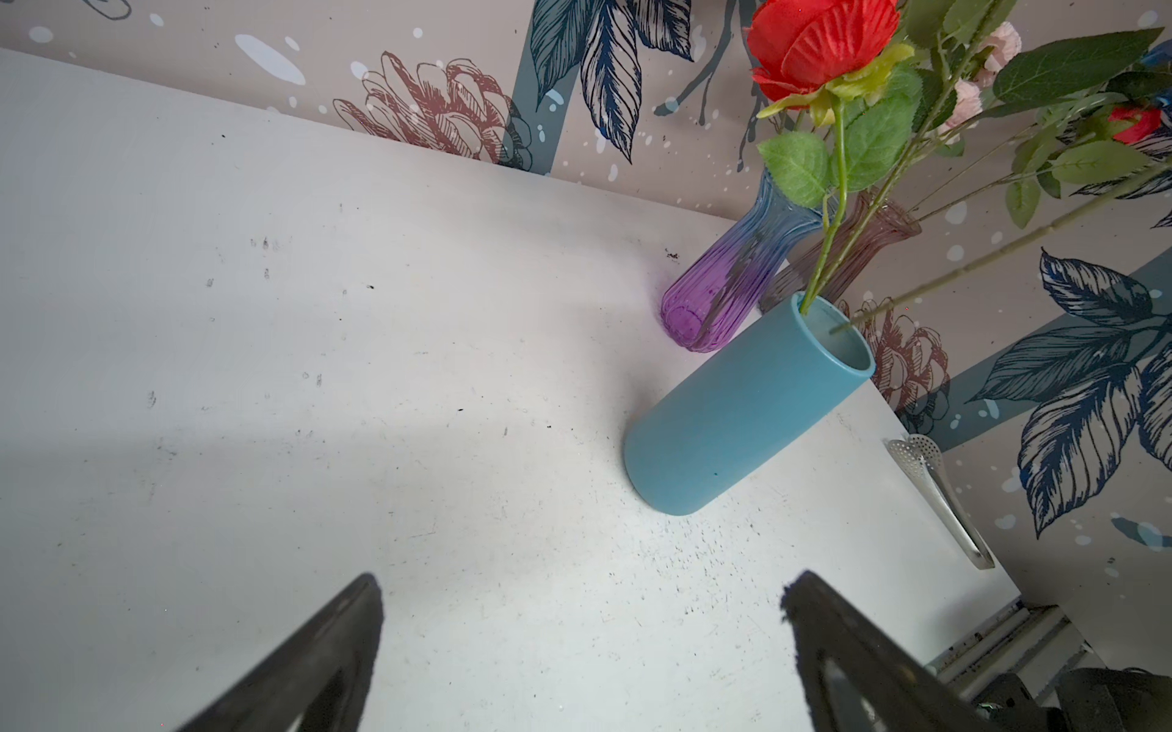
[request] Is the red rose seen at [818, 44] closer to the right or left edge of the photo?
A: left
B: right
[reply] B
[request] If the red rose seen at [818, 44] gets towed away from the middle of the image, which side goes first, left or right?
A: right
B: left
[reply] A
